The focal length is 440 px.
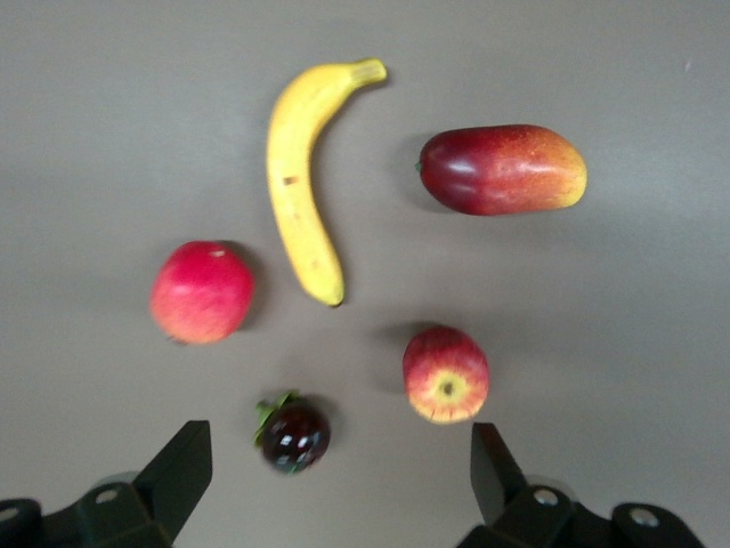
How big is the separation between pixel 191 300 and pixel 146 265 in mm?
99

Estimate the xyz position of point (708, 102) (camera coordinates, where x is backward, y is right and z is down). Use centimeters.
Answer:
(-33.7, 26.1, -13.6)

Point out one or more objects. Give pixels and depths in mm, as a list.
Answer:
- apple (446, 373): 328 mm

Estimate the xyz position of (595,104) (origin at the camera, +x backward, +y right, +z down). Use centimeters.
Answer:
(-34.1, 17.7, -13.6)

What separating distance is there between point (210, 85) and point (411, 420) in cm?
33.4

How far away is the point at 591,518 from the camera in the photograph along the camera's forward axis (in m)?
0.104

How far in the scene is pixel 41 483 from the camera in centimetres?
43.9

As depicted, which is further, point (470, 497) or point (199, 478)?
point (470, 497)

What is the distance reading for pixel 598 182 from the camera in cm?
35.3

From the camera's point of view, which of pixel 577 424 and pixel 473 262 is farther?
pixel 577 424

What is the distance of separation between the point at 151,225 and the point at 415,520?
36.7 cm

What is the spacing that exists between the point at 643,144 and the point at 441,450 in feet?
1.019

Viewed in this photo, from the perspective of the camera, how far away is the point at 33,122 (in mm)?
365

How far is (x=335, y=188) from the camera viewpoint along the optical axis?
1.199 feet

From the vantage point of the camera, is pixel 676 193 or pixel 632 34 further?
pixel 676 193

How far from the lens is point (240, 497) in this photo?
43.1 centimetres

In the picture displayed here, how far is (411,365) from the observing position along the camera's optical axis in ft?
1.116

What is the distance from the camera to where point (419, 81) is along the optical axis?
345 mm
